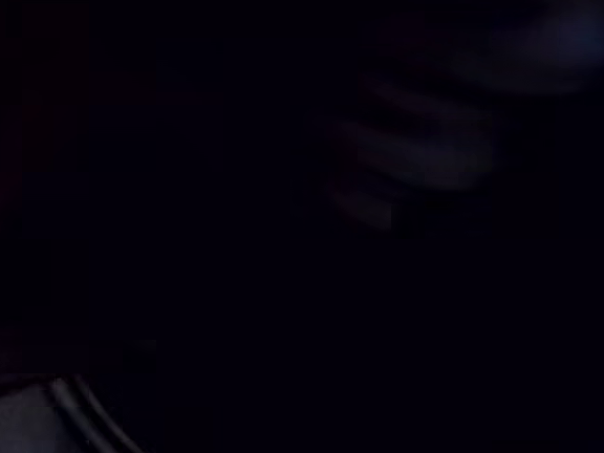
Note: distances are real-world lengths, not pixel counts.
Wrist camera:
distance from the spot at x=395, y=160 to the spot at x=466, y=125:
1 inch
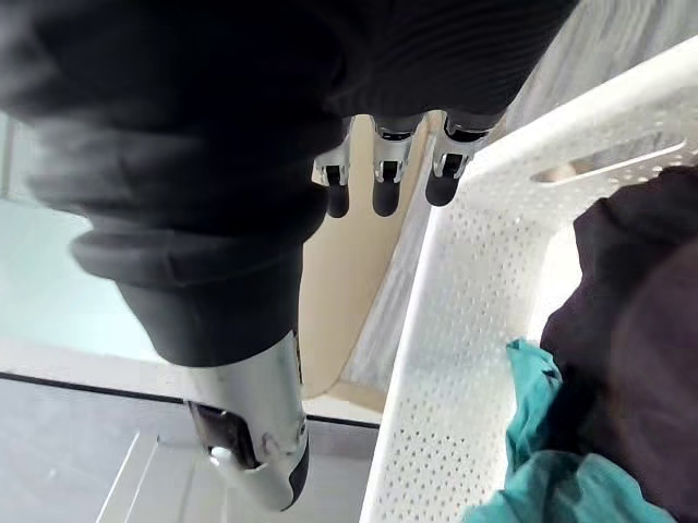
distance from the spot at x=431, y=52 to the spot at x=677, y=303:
7 inches
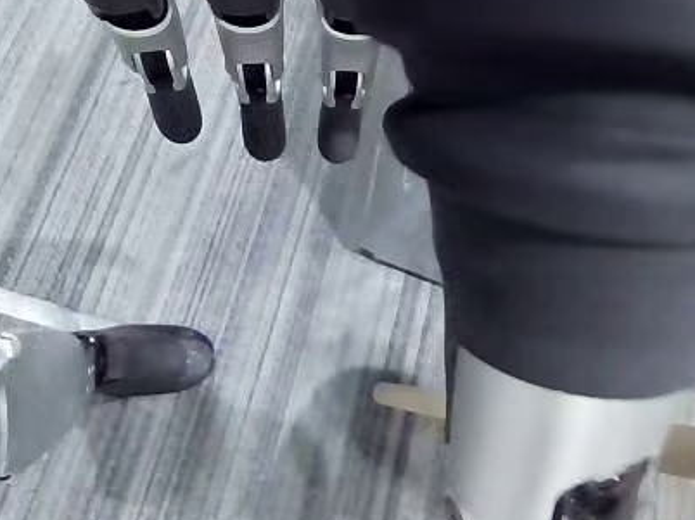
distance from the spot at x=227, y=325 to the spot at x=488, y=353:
20 inches
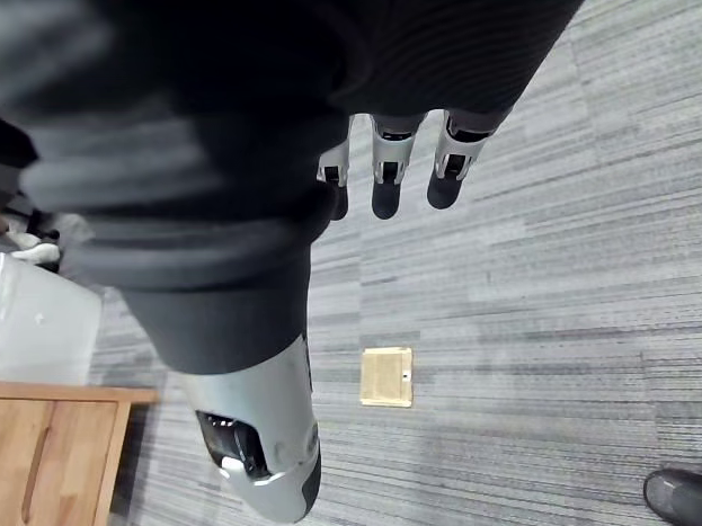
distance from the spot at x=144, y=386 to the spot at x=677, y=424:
57 inches
